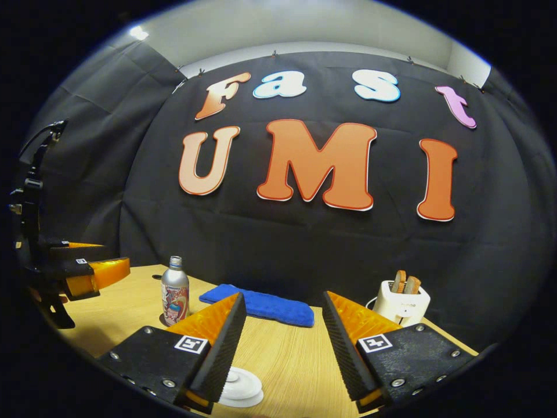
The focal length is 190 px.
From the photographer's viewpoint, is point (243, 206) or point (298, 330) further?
point (243, 206)

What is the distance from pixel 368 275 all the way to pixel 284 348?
366 mm

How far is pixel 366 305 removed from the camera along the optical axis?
511 mm

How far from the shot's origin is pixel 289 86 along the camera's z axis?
0.644 metres

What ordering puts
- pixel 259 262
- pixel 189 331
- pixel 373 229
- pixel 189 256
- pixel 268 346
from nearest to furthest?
pixel 189 331, pixel 268 346, pixel 373 229, pixel 259 262, pixel 189 256

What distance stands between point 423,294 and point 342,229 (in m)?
0.328

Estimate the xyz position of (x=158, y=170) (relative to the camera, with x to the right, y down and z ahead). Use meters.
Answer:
(-0.649, -0.241, 0.839)

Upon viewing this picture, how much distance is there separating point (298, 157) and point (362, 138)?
0.224 meters

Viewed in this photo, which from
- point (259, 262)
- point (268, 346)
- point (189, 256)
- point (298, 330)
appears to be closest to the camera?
point (268, 346)

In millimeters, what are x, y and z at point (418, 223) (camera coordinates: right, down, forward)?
(446, 50, 473)

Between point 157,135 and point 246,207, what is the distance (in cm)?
88.0

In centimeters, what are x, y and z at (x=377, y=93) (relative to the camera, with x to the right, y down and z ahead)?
(37.2, -50.3, 50.6)

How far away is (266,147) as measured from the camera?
0.625 metres

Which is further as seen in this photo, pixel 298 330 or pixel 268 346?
pixel 298 330

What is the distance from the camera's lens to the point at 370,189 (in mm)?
515

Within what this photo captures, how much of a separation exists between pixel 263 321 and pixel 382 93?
3.215ft

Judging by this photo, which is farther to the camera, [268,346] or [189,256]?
[189,256]

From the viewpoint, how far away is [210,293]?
54.5cm

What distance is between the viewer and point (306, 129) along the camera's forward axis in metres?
0.577

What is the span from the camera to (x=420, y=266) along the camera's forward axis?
46.4 centimetres

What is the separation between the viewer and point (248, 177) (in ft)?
2.072

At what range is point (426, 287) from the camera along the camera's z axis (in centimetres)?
45.0

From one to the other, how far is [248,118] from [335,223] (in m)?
0.569
